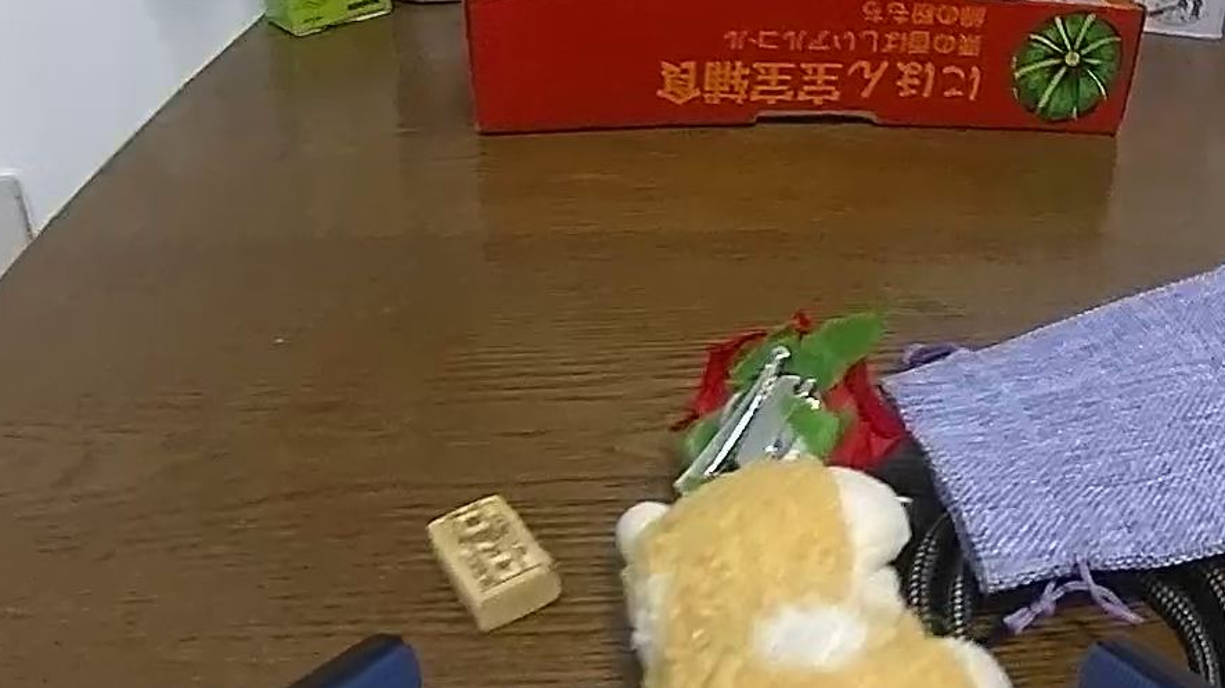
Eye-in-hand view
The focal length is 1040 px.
Q: If this picture were rotated 180 degrees, would the lavender woven drawstring pouch end up to the left or right of the small beige block seen at (490,555)?
(a) left (b) right
A: a
Q: If the lavender woven drawstring pouch and the small beige block seen at (490,555) were moved into a crowded drawer, which would need the larger clear patch, the lavender woven drawstring pouch or the small beige block seen at (490,555)?
(a) the small beige block (b) the lavender woven drawstring pouch
A: b
Q: Which direction word would mislead someone about where the small beige block seen at (490,555) is relative to the lavender woven drawstring pouch, right or left?
(a) left (b) right
A: b
Q: If a camera held a short fixed distance away must tile images to capture a whole object, which of the lavender woven drawstring pouch or the small beige block seen at (490,555) would need fewer tiles?
(a) the small beige block (b) the lavender woven drawstring pouch
A: a
Q: If your eyes travel down the frame, which of the small beige block seen at (490,555) or the lavender woven drawstring pouch is the final one they meet?
(a) the small beige block (b) the lavender woven drawstring pouch
A: a
